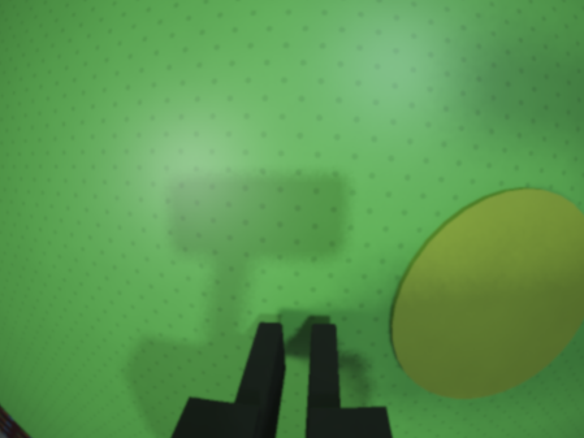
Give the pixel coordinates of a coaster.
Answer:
(494, 294)

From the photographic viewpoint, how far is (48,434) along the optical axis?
19.5 centimetres

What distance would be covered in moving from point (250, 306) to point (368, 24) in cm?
11.3

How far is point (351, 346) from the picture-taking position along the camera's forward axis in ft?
0.411

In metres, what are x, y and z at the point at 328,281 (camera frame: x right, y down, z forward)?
(0.013, 0.023, 0.119)

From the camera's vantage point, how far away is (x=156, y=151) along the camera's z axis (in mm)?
114

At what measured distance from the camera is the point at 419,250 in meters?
0.111

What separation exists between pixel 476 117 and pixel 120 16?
14.3 cm

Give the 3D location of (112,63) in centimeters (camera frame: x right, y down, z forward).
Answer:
(-7.4, -6.0, 10.7)

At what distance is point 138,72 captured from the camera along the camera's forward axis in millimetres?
107

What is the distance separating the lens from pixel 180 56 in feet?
0.341

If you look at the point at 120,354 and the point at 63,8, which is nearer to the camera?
the point at 63,8

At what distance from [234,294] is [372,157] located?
73mm

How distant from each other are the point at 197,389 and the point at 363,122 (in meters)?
0.142

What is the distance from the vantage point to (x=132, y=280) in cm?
13.0

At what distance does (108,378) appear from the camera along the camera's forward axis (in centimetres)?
15.2
